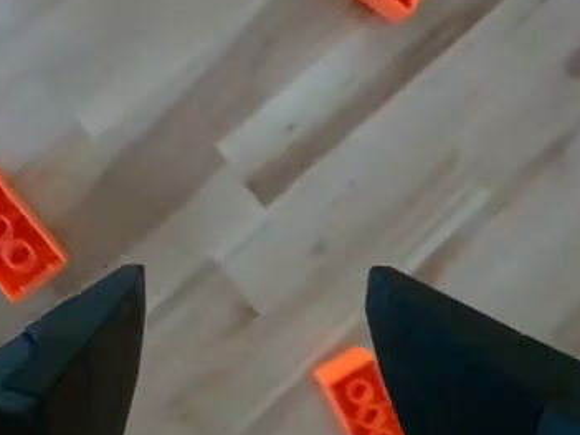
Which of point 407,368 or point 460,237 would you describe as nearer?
point 407,368

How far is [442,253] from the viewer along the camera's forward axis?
0.34 metres

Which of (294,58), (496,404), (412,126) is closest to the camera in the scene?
(496,404)

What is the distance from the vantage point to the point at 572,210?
367mm

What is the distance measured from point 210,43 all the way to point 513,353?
0.25 m

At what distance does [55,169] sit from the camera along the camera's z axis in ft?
0.86

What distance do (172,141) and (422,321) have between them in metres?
0.22

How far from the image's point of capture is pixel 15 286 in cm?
24.1

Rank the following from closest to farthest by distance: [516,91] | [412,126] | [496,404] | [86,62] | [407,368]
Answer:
[496,404]
[407,368]
[86,62]
[412,126]
[516,91]

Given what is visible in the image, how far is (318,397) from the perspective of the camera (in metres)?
0.32

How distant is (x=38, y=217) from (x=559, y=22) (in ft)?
1.10

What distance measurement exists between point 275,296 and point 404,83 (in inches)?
5.72

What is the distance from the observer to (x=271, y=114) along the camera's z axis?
0.30 m

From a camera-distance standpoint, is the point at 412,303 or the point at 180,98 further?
the point at 180,98

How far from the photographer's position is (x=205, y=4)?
282 mm

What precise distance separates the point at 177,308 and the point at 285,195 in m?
0.09

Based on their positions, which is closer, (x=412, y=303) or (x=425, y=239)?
(x=412, y=303)

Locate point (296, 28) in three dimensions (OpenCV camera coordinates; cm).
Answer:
(0.3, -10.5, 29.9)

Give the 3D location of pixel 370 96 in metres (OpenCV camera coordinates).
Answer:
(0.046, -0.070, 0.317)

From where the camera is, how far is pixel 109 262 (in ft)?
0.90

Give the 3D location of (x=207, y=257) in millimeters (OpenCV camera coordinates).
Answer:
(-46, 22, 292)

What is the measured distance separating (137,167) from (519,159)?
23.4 centimetres

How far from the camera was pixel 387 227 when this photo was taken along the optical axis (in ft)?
1.07
